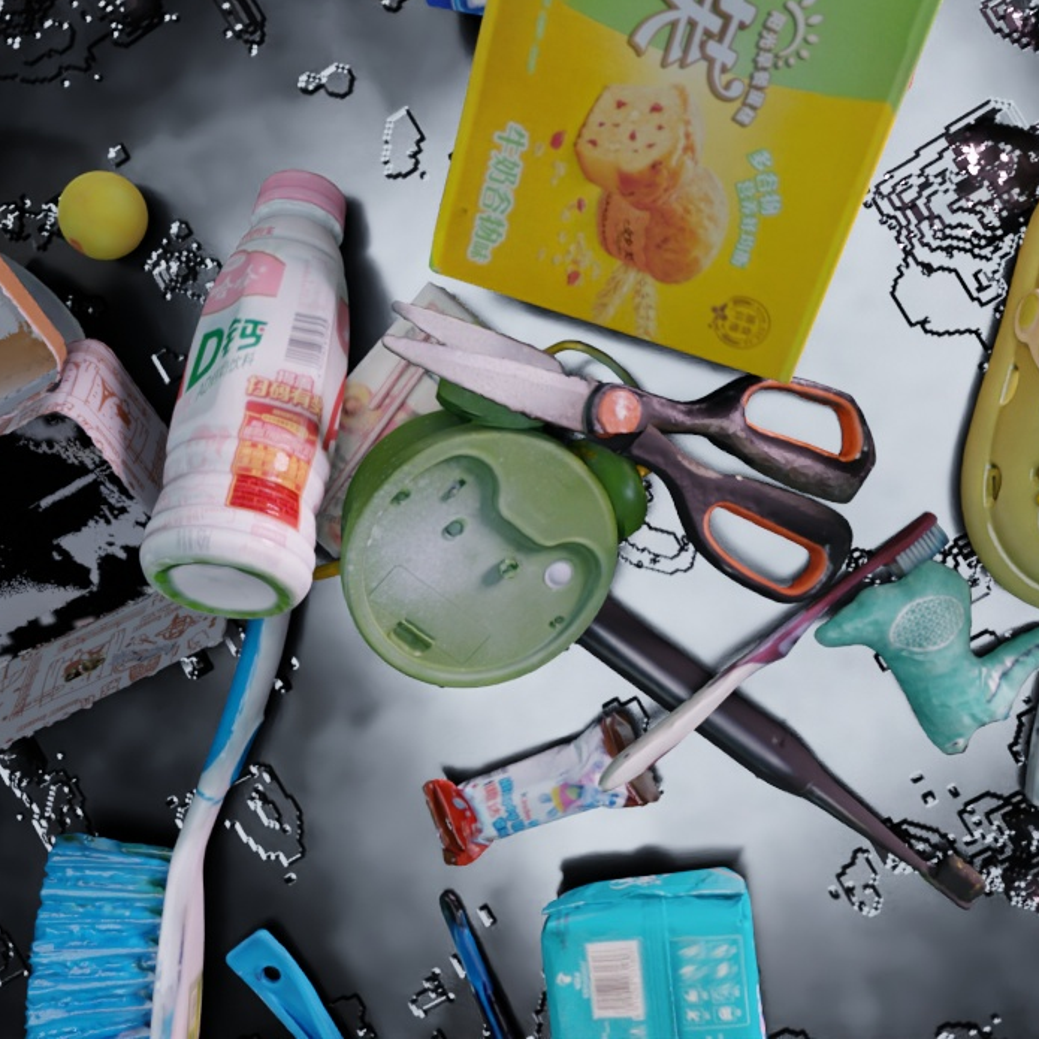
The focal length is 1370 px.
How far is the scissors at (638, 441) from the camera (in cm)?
55.0
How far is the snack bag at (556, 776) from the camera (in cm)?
62.2
